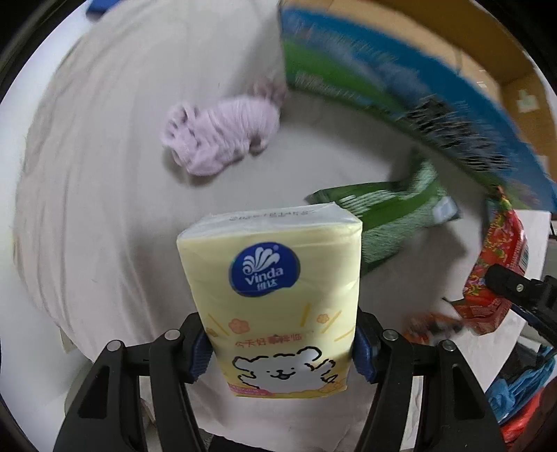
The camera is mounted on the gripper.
I'd like the distance from the camera to the spot at (211, 187). Tell me briefly.
Answer: It's 25 cm away.
I'd like the distance from the camera to the spot at (313, 88). Tell me briefly.
Answer: It's 23 cm away.
I'd like the distance from the camera to the spot at (440, 146). Tell me briefly.
Answer: It's 23 cm away.
